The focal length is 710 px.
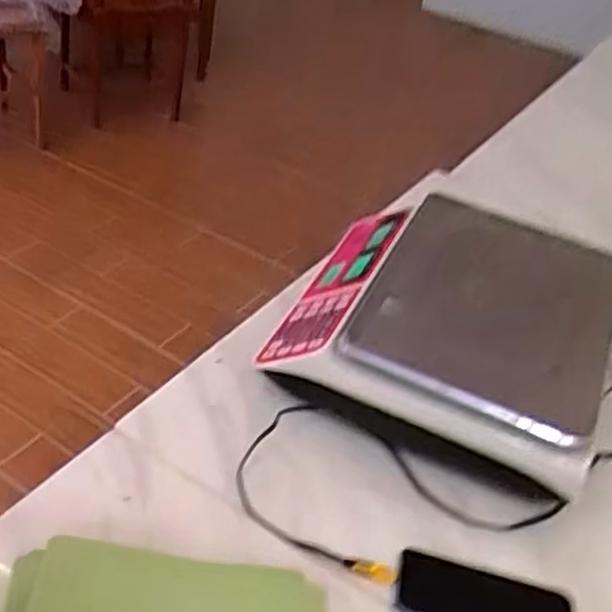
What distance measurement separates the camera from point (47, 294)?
6.355 feet

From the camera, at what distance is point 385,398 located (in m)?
0.695

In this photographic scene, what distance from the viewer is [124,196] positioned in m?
2.411

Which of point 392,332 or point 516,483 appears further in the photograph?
point 392,332

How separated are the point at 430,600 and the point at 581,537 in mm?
175

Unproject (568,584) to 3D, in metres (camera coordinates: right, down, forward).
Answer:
(0.225, 0.245, 0.647)

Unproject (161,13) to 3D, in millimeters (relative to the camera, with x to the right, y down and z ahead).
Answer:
(-485, -906, 2493)

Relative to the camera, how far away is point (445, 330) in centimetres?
84.2

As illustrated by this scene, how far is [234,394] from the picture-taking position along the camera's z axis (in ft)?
2.407

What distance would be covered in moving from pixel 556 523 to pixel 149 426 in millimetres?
391

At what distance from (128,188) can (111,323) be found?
2.357ft

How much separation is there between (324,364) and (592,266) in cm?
33.9

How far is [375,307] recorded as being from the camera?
2.810 feet

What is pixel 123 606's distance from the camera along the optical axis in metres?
0.491

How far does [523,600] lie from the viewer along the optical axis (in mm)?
617

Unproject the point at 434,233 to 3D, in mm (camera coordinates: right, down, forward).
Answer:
(138, -73, 921)

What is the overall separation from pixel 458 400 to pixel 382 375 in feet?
0.225

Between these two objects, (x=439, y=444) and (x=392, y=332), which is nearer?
(x=439, y=444)

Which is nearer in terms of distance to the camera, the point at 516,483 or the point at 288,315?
the point at 516,483

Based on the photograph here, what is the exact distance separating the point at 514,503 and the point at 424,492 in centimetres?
7.9

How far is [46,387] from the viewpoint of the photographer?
165.4cm
